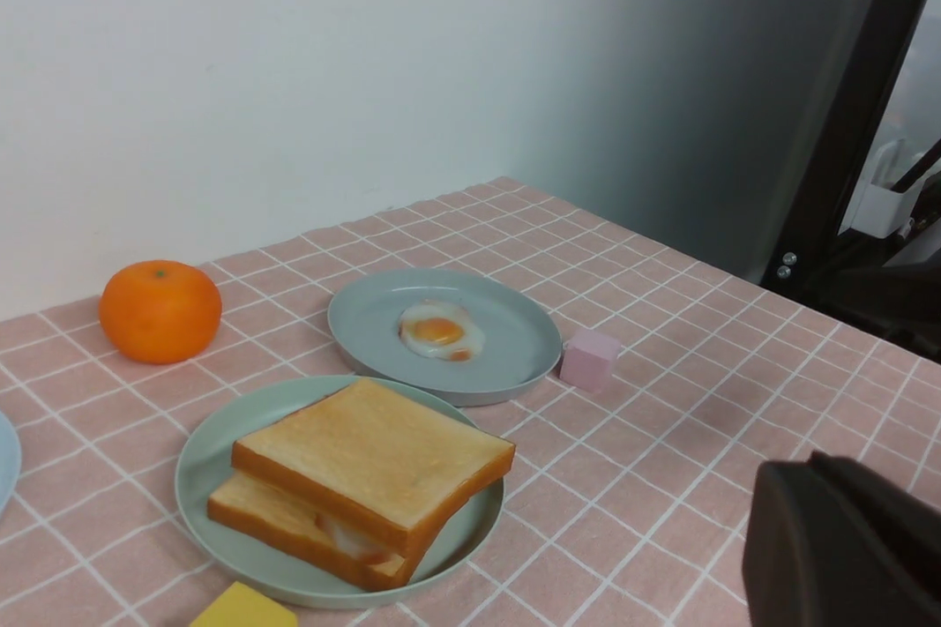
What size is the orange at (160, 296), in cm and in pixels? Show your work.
Physical size ≈ 7.0 cm
Edges: (160, 260), (160, 363)
Size in the image = 363 - 260 = 103 px
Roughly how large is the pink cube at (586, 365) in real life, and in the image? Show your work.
Physical size ≈ 4.6 cm
Edges: (578, 386), (599, 333)
Size in the image = √((599 - 578)² + (386 - 333)²) = 57 px
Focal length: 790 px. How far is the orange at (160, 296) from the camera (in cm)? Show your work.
Distance from the camera = focal length · physical size / size in the image = 790 · 7.0 / 103 = 53.7 cm
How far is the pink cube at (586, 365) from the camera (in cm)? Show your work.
Distance from the camera = focal length · physical size / size in the image = 790 · 4.6 / 57 = 63.8 cm
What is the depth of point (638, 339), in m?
0.720
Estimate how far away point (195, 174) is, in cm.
64.3
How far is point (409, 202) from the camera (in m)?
0.860
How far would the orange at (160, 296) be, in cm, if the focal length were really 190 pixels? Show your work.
Distance from the camera = focal length · physical size / size in the image = 190 · 7.0 / 103 = 12.9 cm
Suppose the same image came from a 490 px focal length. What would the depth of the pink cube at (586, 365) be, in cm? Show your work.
Distance from the camera = focal length · physical size / size in the image = 490 · 4.6 / 57 = 39.5 cm
